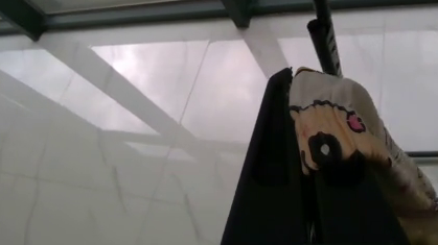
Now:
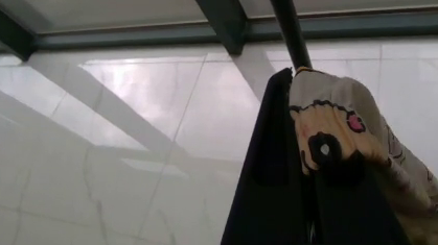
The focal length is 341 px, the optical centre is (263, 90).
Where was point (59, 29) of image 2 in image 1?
[68, 10]
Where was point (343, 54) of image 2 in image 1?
[349, 26]
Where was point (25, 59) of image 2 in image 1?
[36, 39]
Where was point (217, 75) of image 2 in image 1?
[225, 50]
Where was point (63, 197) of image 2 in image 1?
[76, 168]
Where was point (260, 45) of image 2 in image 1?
[267, 18]
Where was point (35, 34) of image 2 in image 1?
[44, 15]
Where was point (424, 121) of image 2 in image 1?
[429, 87]
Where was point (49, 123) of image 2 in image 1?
[61, 100]
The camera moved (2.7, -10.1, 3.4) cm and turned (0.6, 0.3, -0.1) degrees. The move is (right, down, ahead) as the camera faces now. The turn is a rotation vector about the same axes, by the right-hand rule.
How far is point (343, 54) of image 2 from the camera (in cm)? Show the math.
Same point in image 1: (349, 26)
Lens distortion: small
With the camera's turn undone = (349, 26) rotated by (-0.6, -0.3, 0.1) degrees = (347, 30)
Shift in y = 30 - 54 = -24 px
Pixels from centre = 30 - 90 = -60 px
Depth = (focal length * move down - pixels from centre * move ahead) / shift = (341 * (-10.1) - (-60) * 3.4) / (-24) = (-3444.1 - (-204)) / (-24) = -3240.1 / (-24) = 135.0 cm
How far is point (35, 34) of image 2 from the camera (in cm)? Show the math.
Same point in image 1: (44, 15)
Lens distortion: small
With the camera's turn undone = (44, 15) rotated by (-0.6, -0.3, 0.1) degrees = (42, 18)
Shift in y = 18 - 34 = -16 px
Pixels from centre = 18 - 90 = -72 px
Depth = (focal length * move down - pixels from centre * move ahead) / shift = (341 * (-10.1) - (-72) * 3.4) / (-16) = (-3444.1 - (-244.8)) / (-16) = -3199.3 / (-16) = 200.0 cm
